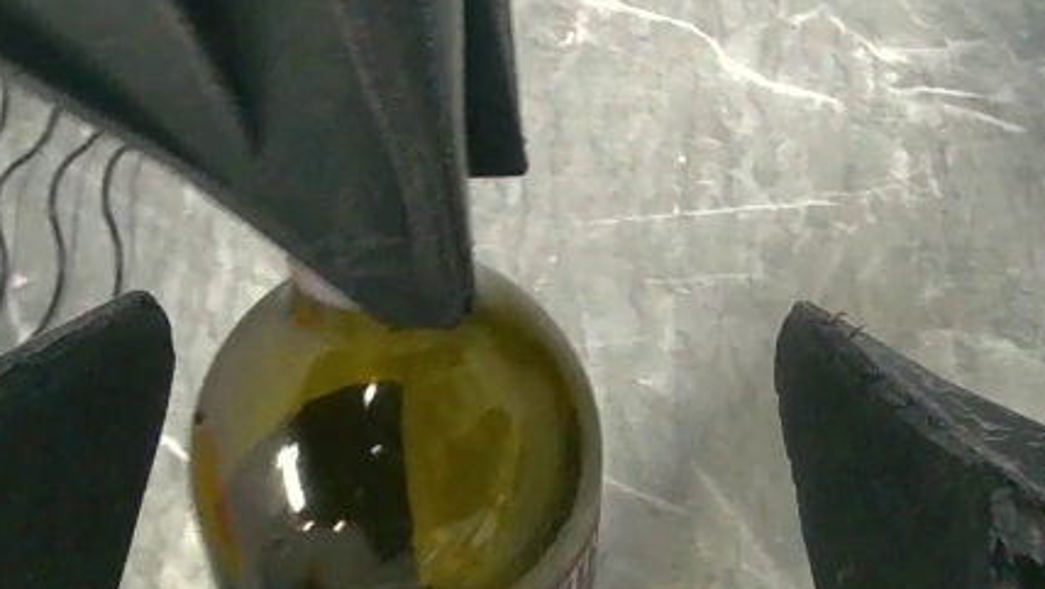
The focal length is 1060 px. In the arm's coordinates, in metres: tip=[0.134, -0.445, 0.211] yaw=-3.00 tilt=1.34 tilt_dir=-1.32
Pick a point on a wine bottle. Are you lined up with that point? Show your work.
Wine bottle: pixel (396, 446)
Spot straight below the gripper: (469, 320)
Error right in the picture ~ -0.012 m
Error up in the picture ~ -0.015 m
Picture right, in the arm's axes = (cos(yaw), sin(yaw)) = (cos(-3.00), sin(-3.00)) = (-0.990, -0.141)
Picture up, in the arm's axes = (-sin(yaw), cos(yaw)) = (0.141, -0.990)
Move = error right * picture right + error up * picture up = -0.012 * (-0.990, -0.141) + (-0.015) * (0.141, -0.990) = (0.010, 0.017) m
Goal = tip + move = (0.134, -0.445) + (0.010, 0.017) = (0.144, -0.428) m
Distance to move = sqrt(0.010**2 + 0.017**2) = 0.01972 m
Lined up (within 0.02 m)? 0.01972 < 0.02, so yes
